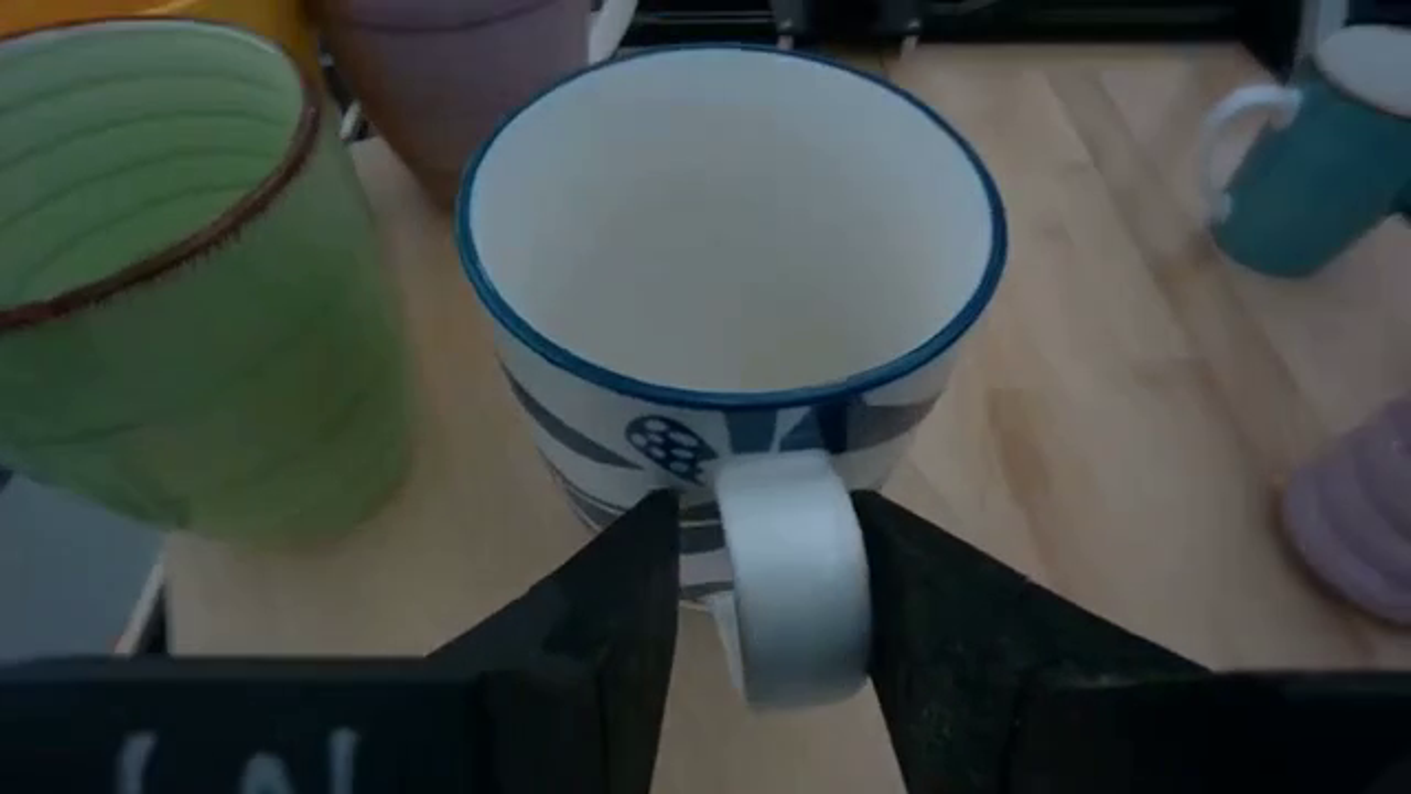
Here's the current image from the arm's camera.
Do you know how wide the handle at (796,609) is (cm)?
1.7
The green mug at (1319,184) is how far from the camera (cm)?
41.1
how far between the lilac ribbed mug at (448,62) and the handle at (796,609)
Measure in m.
0.190
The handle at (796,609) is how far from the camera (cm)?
8.5
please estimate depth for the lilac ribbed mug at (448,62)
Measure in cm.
20.4
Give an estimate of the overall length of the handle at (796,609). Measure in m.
0.032
